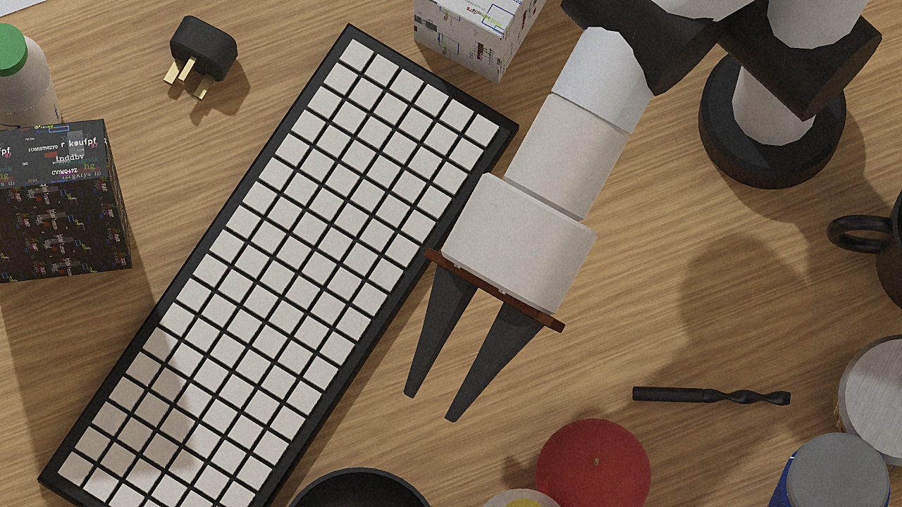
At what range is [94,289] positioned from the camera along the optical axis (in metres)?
2.261

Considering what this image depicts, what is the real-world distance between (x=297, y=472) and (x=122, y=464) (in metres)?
0.109

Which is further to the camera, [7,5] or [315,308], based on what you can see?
[7,5]

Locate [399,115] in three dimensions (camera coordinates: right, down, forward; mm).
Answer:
(-33, -88, 2280)

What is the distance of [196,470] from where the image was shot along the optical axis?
2.211m

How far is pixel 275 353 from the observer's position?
2233 mm

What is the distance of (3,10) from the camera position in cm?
319.7

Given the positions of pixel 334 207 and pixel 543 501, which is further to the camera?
pixel 334 207

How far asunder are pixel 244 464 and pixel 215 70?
0.258m

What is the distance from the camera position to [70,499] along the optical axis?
220.9 centimetres

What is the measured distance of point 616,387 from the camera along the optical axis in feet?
7.373

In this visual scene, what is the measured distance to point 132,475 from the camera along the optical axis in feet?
7.248

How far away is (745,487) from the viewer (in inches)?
87.79

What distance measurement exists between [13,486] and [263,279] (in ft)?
0.664

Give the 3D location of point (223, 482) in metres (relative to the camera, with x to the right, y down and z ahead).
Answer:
(-0.141, 0.142, 2.209)

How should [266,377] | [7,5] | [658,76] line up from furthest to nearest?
[7,5] → [266,377] → [658,76]

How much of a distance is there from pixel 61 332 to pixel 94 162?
19.7 centimetres
